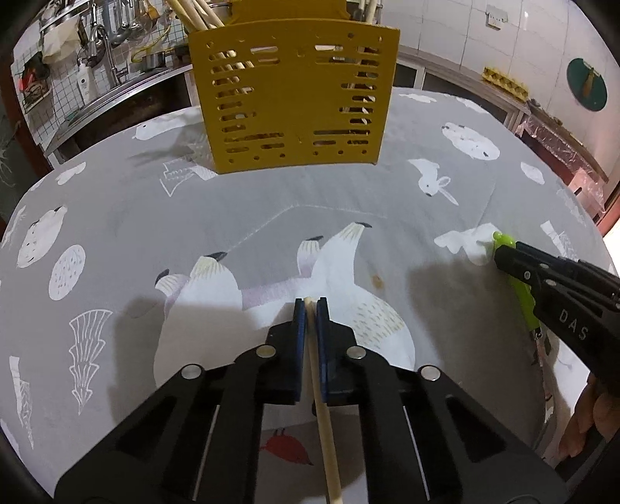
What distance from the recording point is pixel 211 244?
0.502ft

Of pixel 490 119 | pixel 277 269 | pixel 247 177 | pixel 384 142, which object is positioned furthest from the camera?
pixel 490 119

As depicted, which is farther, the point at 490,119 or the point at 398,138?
the point at 490,119

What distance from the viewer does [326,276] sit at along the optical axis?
0.461 ft

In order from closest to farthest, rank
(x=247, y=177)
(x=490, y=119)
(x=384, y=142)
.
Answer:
(x=247, y=177) < (x=384, y=142) < (x=490, y=119)

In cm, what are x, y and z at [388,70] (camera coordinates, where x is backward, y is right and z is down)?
(-14.0, 6.0, -13.5)

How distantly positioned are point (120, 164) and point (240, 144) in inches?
7.15

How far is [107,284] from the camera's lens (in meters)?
0.129

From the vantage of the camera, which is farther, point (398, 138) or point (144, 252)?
point (398, 138)

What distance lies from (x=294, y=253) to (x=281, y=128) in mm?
102

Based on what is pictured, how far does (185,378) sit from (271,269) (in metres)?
0.088

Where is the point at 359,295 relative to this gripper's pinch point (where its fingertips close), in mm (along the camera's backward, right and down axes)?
(-3, 28, -7)

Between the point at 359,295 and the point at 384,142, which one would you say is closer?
the point at 359,295

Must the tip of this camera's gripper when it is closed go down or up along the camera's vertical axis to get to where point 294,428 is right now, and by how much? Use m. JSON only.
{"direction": "down", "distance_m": 0.053}

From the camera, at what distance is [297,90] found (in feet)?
0.489

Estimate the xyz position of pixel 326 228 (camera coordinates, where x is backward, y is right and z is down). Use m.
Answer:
(-0.162, 0.011, -0.013)

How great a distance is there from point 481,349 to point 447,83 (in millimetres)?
1238

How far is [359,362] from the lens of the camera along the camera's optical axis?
7.4 centimetres

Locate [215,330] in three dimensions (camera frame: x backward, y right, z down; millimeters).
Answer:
(-120, -52, 46)

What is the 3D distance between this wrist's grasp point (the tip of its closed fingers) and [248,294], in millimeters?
36

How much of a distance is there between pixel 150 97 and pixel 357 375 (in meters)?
1.078

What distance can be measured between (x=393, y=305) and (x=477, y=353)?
0.215 feet

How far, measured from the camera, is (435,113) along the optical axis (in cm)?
29.8

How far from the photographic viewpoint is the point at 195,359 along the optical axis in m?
0.109

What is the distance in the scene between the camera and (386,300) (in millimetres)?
132

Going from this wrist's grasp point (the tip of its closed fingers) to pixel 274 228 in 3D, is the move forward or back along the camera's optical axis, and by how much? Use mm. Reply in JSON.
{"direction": "forward", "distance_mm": 31}

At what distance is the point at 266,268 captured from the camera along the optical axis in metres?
0.143
